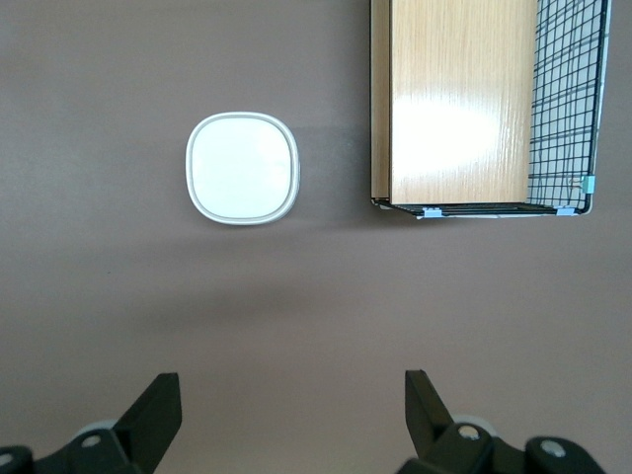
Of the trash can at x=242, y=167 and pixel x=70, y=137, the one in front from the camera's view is the trash can at x=242, y=167.
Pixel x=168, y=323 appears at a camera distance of 60.6 cm.
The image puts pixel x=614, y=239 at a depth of 60.1 cm.
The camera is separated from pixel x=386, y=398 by 63.0 cm.
